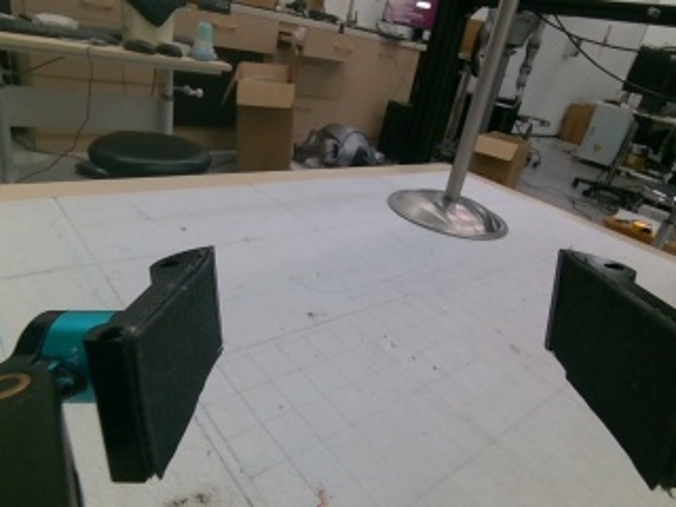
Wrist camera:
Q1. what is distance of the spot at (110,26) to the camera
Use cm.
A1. Roughly 201.0 cm.

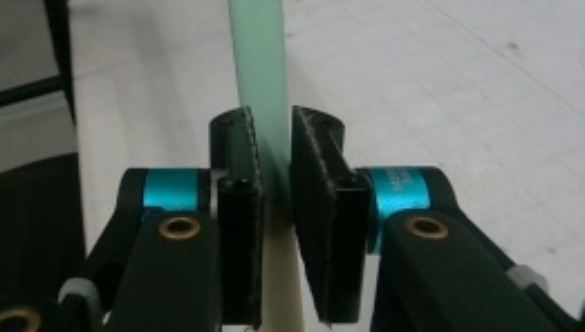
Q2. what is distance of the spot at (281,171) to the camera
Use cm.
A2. Roughly 10.2 cm.

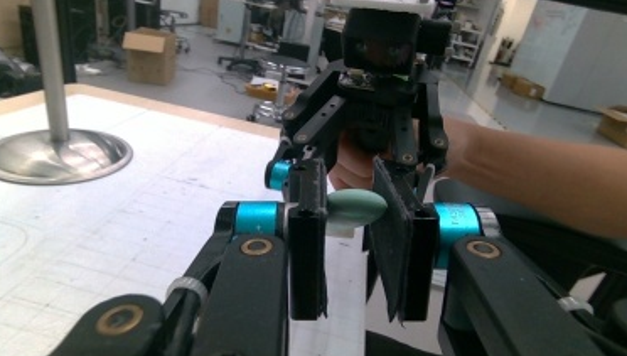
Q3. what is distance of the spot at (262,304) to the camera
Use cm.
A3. Roughly 5.7 cm.

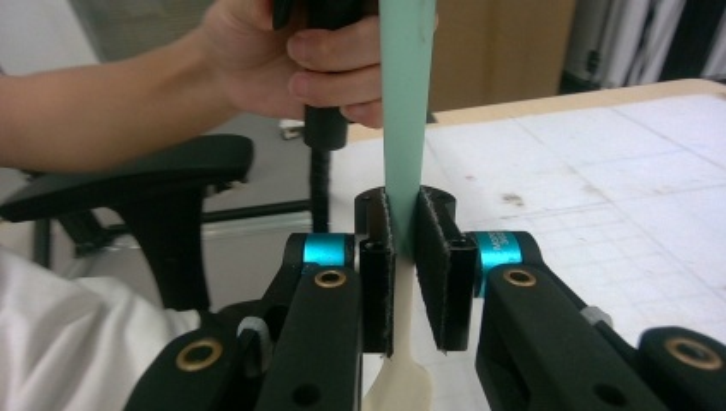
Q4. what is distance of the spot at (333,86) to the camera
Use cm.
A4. Roughly 20.8 cm.

